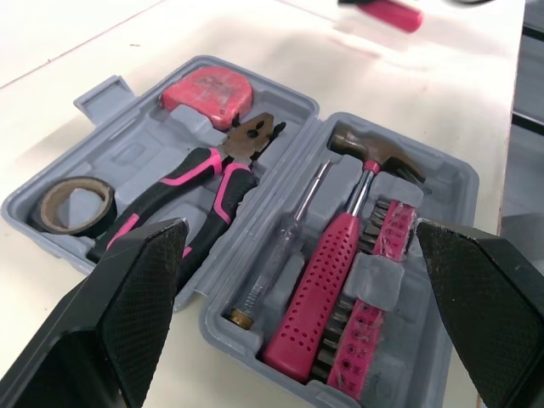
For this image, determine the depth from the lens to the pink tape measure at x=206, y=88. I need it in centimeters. Looks like 26 centimeters.
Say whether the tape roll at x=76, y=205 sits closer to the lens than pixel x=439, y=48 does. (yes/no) Yes
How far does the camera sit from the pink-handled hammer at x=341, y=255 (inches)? I'd say 8 inches.
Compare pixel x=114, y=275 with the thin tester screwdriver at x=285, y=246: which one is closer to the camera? Pixel x=114, y=275 is nearer the lens.
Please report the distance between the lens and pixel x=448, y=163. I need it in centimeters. I'd estimate 25 centimeters.
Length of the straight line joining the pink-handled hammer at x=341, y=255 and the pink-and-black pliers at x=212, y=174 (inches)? It comes to 4 inches.
